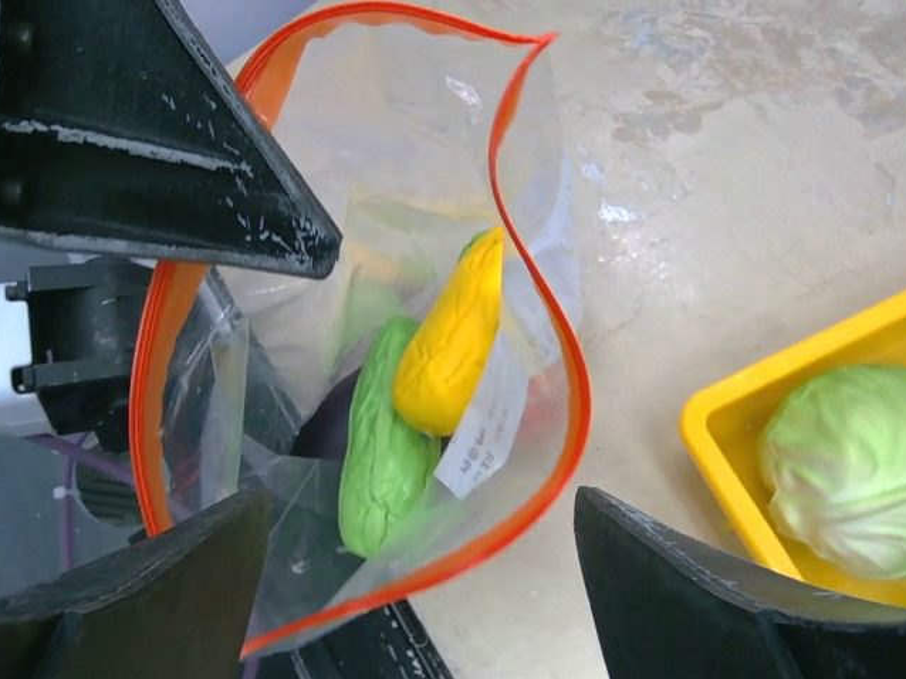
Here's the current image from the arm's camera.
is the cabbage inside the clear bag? no, it's in the yellow container.
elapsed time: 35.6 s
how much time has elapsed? 35.6 seconds
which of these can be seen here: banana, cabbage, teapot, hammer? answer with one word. cabbage
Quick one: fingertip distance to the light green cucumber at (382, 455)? 12.3 centimeters.
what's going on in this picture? black gripper parts are around an open clear bag with an orange rim holding toy-looking vegetables, next to a yellow container with a cabbage in it.
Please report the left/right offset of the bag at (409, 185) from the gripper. 0.5 centimeters to the left.
